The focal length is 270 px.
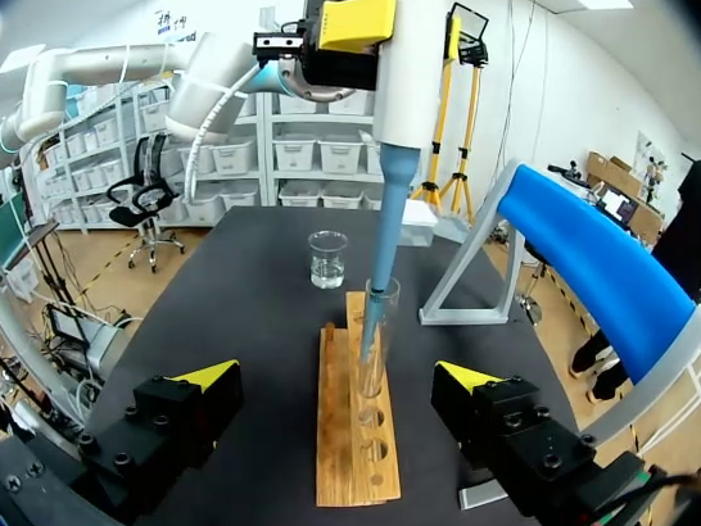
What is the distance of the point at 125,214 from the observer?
1.387 m

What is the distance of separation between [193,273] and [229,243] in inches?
5.05

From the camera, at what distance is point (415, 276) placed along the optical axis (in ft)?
1.692

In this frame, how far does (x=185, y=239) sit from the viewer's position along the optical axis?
201.8cm

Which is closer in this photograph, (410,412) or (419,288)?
(410,412)

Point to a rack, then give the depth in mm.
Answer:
(339, 379), 308 mm

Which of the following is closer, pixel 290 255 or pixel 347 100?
pixel 290 255

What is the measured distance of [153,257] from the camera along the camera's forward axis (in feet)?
5.373

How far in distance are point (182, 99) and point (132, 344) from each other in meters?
0.368

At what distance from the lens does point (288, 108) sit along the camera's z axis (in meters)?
1.583

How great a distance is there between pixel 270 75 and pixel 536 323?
6.254 ft

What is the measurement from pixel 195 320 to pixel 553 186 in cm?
51.4

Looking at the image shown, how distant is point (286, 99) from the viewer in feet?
5.029

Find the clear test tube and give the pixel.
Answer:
[375,338]

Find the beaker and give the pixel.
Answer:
[328, 257]

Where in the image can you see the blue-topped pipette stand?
(602, 271)

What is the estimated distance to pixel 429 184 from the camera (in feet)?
5.762

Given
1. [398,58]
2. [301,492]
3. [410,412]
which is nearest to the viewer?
[398,58]

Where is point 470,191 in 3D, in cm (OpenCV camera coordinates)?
(115.3, -68.6, 235.8)

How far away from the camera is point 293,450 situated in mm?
237

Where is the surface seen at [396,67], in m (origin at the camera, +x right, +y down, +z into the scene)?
(0.019, -0.077, 0.085)
